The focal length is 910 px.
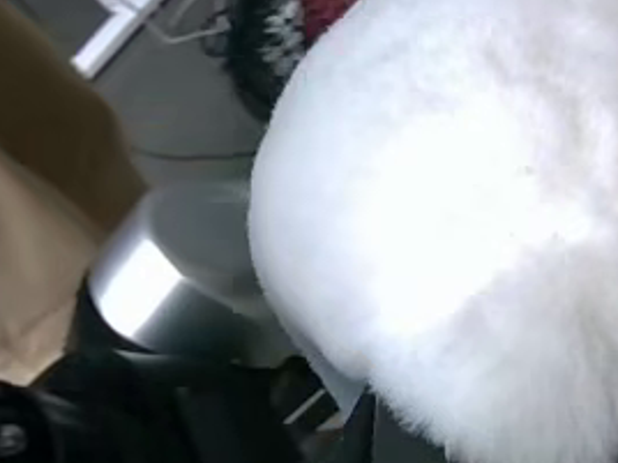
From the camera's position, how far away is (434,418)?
0.224 feet

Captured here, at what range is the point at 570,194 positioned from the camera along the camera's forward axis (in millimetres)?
69

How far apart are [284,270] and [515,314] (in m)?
0.024

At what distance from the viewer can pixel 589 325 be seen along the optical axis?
2.60 inches

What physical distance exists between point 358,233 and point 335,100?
0.54 inches

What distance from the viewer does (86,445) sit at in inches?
7.84

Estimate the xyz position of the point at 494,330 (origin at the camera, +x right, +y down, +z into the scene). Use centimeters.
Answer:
(1.4, 0.7, 6.7)

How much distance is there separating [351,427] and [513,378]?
14 millimetres

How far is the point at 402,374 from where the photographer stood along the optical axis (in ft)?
0.231

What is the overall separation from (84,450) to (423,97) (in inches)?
5.77

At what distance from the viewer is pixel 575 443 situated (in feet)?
0.215

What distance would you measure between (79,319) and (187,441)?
9.1 cm

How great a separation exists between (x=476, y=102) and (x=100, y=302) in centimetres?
24.4

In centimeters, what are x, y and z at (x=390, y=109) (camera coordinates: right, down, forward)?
(0.7, -1.0, 7.7)

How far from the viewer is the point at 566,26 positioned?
75 mm

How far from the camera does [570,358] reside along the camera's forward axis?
66 mm

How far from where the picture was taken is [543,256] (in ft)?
0.222

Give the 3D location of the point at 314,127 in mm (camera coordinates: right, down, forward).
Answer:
(1, -9, 82)
